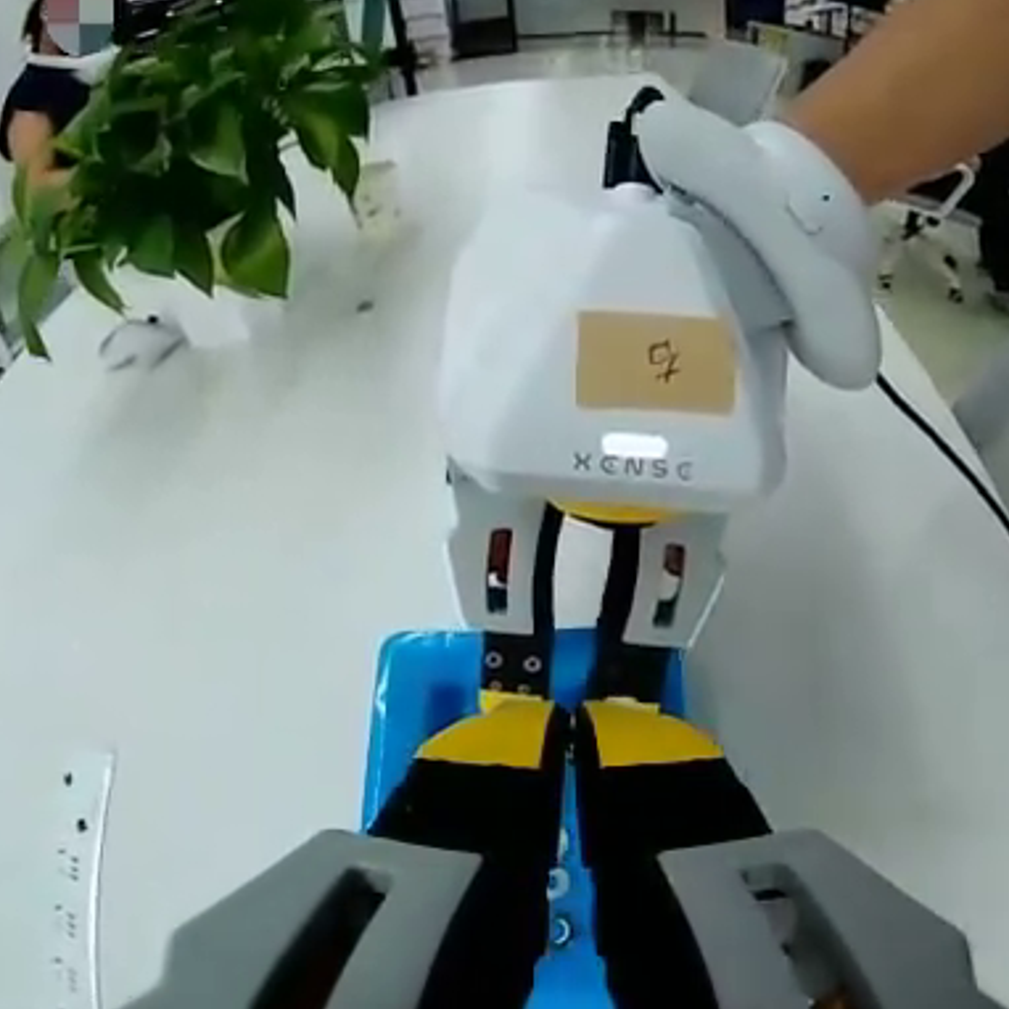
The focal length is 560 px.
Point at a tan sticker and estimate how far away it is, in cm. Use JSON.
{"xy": [640, 357], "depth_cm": 8.7}
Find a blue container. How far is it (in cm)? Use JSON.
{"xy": [429, 672], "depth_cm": 23.2}
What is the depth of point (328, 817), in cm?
20.4
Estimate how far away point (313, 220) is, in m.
0.668
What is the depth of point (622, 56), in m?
4.407
